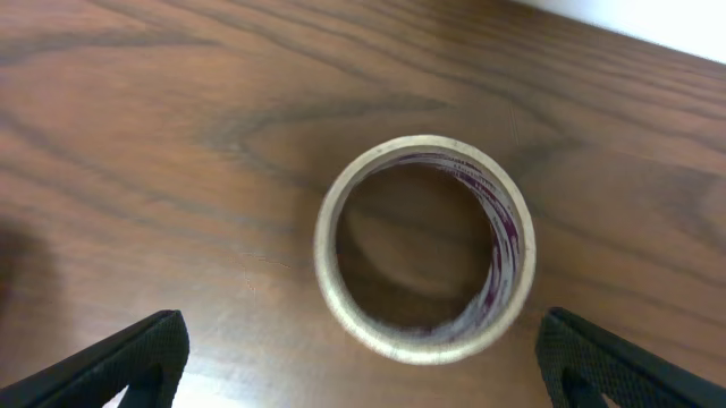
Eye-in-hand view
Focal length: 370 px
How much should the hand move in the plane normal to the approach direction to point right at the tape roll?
right: 3.2cm, down: 4.1cm

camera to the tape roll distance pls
14.6cm

